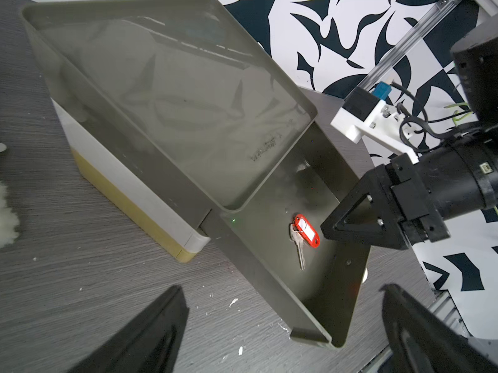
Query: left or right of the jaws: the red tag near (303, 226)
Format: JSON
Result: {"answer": "right"}
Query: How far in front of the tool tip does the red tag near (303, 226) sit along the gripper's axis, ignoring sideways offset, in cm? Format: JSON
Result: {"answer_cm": 15.4}
